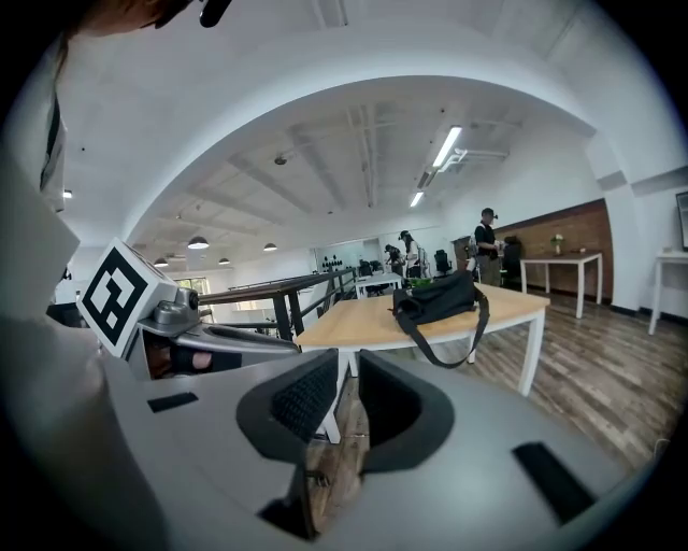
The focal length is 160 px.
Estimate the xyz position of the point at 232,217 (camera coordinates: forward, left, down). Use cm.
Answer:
(473.1, 385.7, -185.8)

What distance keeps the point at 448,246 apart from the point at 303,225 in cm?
568.2

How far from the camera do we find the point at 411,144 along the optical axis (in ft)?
9.263

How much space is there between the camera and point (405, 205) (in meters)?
5.944

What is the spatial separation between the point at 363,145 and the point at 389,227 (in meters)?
3.650

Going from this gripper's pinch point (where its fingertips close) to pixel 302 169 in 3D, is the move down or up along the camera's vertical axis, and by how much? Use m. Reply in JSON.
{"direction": "up", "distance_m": 2.664}

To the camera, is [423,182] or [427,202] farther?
[427,202]

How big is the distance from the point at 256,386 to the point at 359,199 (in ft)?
21.062

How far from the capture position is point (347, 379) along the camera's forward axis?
1357mm

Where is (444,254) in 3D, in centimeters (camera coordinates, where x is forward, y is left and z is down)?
(536.7, -357.9, -65.3)

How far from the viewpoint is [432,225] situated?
5740mm

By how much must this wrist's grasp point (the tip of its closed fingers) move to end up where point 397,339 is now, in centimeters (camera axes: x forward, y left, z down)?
(47.5, -20.3, 20.4)

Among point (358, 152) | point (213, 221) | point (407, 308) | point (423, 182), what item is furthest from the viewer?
point (213, 221)

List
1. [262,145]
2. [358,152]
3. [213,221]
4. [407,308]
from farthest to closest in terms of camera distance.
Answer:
[213,221] → [358,152] → [262,145] → [407,308]

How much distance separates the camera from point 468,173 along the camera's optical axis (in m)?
3.359

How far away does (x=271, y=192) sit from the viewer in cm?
428.8

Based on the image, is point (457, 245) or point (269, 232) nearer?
point (457, 245)

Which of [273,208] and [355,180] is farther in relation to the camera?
[273,208]

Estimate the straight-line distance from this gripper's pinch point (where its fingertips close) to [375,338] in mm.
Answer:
547

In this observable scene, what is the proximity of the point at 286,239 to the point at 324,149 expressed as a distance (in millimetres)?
3879

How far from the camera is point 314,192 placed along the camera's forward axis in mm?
4926

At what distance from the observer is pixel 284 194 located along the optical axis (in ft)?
14.878

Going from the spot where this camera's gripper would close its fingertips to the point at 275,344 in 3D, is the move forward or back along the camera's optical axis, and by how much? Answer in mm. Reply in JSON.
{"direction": "forward", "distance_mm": 22}

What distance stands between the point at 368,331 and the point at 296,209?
598.4 cm

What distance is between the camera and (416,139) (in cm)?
263.1

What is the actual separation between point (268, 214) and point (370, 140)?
4.343 meters

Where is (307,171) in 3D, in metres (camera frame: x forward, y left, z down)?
(3.780, 0.990, -2.624)
